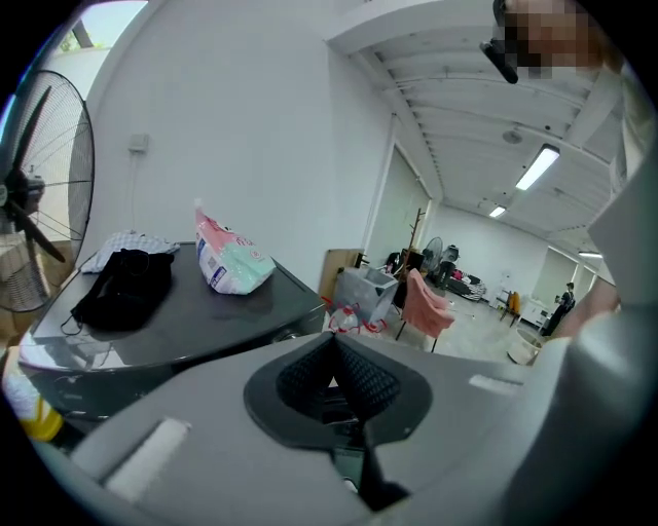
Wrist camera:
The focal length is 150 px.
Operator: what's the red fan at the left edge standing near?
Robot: The fan at the left edge is black, not red, and it's standing near the dark glossy table-like surface.
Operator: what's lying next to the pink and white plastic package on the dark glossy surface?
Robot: A black piece of cloth is lying next to it, on its left.
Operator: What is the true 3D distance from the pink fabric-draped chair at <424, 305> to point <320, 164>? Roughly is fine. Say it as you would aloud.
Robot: one thousand seven hundred forty-eight millimetres
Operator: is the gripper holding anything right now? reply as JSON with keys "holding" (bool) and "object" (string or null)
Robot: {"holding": false, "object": null}
